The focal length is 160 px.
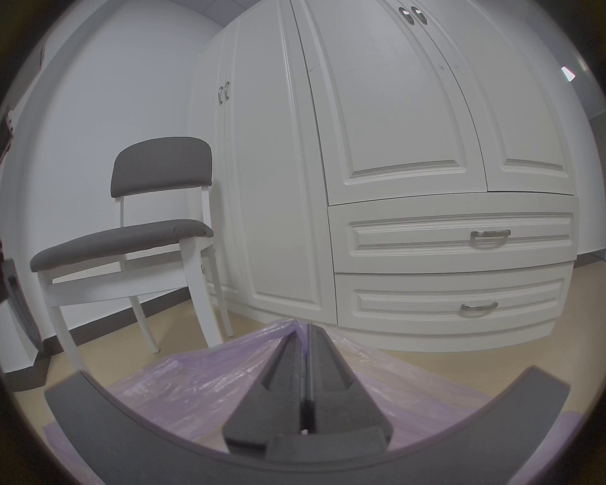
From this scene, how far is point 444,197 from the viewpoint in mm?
285

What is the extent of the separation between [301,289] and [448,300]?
42.3 centimetres

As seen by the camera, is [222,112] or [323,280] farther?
[222,112]

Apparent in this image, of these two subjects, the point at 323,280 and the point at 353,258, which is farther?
the point at 323,280

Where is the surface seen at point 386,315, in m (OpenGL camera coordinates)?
(0.232, -0.203, -0.401)

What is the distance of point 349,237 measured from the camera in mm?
411

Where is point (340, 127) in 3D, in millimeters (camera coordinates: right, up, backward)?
(98, 299, -368)

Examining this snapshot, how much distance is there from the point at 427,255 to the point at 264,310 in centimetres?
59.9

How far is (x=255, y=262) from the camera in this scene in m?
0.596

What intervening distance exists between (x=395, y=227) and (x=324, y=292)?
27.4cm

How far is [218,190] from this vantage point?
636 millimetres

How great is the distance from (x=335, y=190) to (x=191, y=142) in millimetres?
547

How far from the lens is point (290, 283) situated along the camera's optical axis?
21.02 inches

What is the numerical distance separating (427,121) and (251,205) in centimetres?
57.3

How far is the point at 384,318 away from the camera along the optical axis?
40.4cm

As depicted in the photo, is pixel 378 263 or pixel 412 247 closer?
pixel 412 247

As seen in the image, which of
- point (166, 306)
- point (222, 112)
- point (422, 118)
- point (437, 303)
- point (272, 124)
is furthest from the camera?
point (166, 306)

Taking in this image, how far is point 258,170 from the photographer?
516 mm

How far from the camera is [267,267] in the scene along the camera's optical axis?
573 millimetres

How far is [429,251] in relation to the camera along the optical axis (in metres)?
0.322

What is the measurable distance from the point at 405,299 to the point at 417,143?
0.382m

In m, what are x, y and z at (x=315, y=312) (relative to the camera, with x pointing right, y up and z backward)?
(0.041, -0.226, -0.508)

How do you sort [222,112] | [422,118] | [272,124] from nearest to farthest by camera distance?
[422,118], [272,124], [222,112]
